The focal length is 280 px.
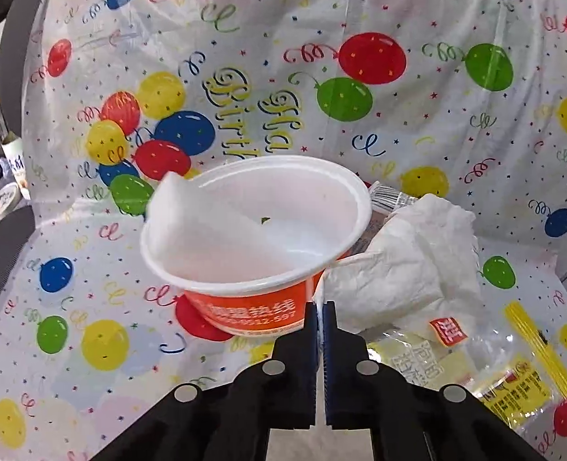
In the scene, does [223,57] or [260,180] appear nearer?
[223,57]

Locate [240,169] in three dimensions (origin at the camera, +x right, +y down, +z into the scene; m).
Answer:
(-0.035, -0.050, 0.224)

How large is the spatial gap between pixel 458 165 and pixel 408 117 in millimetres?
67

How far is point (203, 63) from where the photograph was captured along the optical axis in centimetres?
17.2

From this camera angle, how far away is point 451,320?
0.461ft

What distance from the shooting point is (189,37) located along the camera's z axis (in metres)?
0.160

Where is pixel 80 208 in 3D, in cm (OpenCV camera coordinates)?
(-22.6, -2.7, 25.1)

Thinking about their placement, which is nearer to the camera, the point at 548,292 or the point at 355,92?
the point at 355,92

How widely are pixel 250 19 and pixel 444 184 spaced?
21.2cm

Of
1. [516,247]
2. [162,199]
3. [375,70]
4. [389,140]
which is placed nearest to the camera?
[162,199]

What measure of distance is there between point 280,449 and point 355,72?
25.2cm

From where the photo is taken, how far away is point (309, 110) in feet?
0.650

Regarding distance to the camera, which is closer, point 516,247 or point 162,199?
point 162,199

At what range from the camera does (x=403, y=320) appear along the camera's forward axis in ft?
0.469

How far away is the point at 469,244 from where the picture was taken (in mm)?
162

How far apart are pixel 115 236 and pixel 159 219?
141 mm

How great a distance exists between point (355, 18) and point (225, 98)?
0.363 feet

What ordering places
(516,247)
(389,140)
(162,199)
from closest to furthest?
(162,199) < (389,140) < (516,247)

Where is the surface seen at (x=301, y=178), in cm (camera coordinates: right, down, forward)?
(1.4, -3.9, 21.0)

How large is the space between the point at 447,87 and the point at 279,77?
131mm

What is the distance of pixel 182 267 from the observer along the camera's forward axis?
13.7 cm

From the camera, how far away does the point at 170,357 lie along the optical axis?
16.5 cm

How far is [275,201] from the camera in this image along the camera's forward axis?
0.222m
